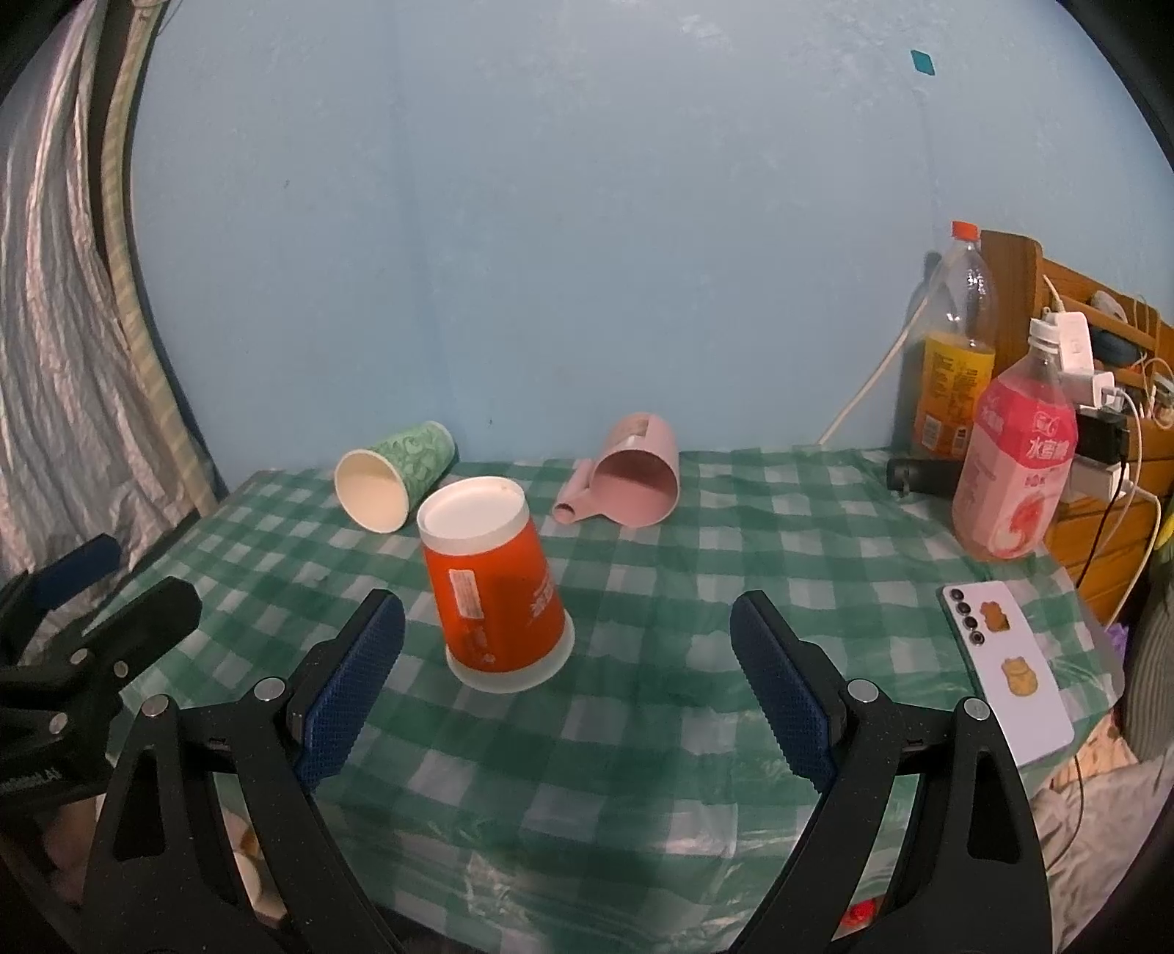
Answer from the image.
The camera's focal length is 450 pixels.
camera-to-handle near <576, 497> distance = 0.388 m
the orange cup near <500, 588> real width = 0.066 m
the orange cup near <500, 588> camera range = 0.224 m
